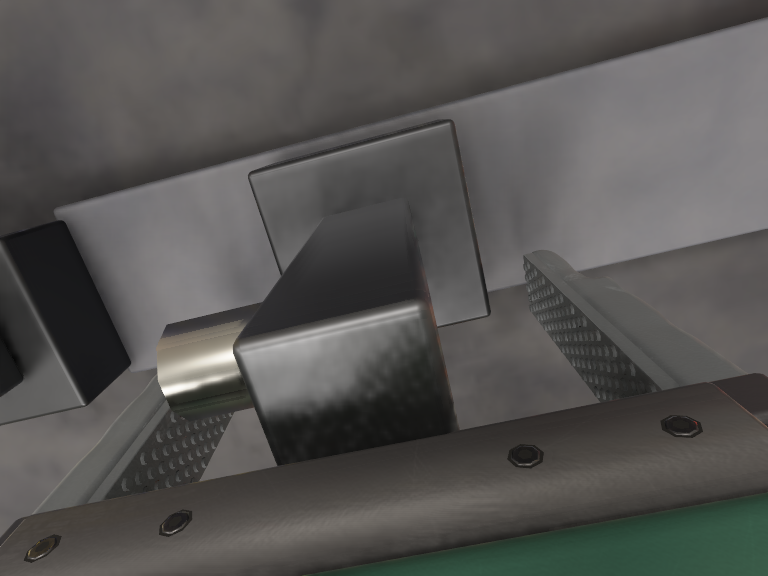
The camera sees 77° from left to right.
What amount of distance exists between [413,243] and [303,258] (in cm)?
2.6

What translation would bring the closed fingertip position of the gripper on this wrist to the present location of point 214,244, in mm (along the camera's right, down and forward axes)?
(-71, -29, 17)

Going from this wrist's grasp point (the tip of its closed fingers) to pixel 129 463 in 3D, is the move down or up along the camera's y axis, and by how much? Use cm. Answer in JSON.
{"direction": "down", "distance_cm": 2.9}

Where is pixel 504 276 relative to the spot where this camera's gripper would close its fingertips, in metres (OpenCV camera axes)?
(0.052, -0.015, 0.020)

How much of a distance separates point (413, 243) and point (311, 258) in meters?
0.02

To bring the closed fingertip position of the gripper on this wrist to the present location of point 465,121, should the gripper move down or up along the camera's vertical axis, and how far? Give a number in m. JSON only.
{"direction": "up", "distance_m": 0.075}

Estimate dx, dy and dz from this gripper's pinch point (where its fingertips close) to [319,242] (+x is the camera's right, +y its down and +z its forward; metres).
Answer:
(-0.016, -0.022, -0.064)

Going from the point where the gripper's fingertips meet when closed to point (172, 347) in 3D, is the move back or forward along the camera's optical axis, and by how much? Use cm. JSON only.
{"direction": "back", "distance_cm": 9.0}

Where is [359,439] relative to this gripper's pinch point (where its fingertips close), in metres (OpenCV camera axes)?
(-0.004, 0.013, -0.111)

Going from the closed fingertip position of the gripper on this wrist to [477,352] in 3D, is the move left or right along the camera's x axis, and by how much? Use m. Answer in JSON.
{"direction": "right", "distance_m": 0.046}

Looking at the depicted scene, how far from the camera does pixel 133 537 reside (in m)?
0.07

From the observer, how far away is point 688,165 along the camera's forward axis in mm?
189

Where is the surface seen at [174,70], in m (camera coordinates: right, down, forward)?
(-0.085, -0.089, 0.196)

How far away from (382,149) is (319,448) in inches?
4.17

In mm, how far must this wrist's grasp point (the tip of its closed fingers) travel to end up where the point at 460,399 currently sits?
84

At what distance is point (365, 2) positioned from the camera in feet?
0.61

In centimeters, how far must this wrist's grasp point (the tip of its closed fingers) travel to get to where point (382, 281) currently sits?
10.7

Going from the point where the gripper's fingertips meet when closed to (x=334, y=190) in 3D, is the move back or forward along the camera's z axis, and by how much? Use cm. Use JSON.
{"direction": "back", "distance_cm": 2.7}

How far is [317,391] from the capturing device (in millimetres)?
72

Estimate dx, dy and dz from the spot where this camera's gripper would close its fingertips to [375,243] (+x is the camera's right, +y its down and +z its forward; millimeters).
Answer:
(-2, -20, -80)
